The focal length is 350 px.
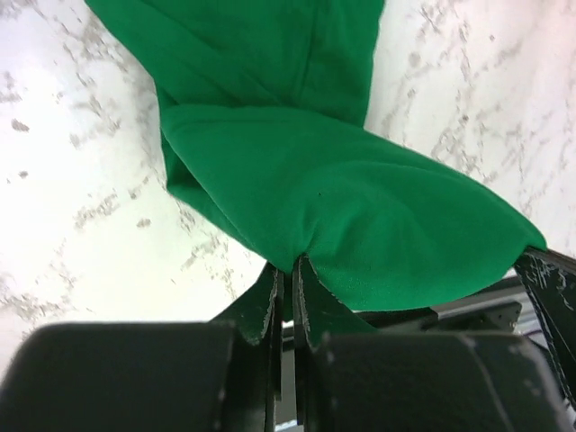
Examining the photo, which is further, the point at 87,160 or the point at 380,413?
the point at 87,160

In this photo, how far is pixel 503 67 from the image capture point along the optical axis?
1.227 ft

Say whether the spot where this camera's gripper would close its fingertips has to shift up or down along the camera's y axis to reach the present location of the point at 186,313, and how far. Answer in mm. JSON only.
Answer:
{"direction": "down", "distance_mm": 73}

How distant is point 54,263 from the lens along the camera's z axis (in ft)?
0.893

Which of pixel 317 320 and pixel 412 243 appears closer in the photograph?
pixel 317 320

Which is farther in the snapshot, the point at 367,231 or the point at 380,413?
the point at 367,231

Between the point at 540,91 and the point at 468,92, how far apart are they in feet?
0.374

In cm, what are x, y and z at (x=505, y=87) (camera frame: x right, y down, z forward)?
(23.4, -14.3, 38.5)

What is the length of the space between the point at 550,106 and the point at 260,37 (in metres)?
0.375

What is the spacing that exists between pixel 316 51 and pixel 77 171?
0.203m

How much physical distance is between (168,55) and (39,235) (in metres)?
0.164

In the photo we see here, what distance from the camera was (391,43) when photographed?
31.4 cm

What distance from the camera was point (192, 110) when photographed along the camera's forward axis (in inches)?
9.27

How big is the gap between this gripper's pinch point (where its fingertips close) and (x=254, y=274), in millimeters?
206

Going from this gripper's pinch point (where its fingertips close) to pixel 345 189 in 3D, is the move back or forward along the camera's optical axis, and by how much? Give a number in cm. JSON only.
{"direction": "forward", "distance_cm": 1.9}

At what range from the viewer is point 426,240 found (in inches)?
7.21

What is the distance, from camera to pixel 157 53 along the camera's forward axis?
0.239 metres

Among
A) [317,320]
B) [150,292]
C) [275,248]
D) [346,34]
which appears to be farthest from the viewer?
[150,292]

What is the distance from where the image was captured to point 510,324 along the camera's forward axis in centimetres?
55.1

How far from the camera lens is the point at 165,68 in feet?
0.803

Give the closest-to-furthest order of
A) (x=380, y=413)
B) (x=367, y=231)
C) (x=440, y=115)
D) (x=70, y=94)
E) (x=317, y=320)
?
(x=380, y=413) < (x=317, y=320) < (x=367, y=231) < (x=70, y=94) < (x=440, y=115)

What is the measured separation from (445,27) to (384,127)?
4.24 inches

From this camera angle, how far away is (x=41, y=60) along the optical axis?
225 mm

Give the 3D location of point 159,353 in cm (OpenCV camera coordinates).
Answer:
(-1.2, 1.3, 3.2)

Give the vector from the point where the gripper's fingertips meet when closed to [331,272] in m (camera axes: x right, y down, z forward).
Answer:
(0.019, 0.007, 0.014)

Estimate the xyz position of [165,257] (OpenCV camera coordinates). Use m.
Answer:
(-0.111, 0.035, 0.306)

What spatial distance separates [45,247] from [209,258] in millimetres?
127
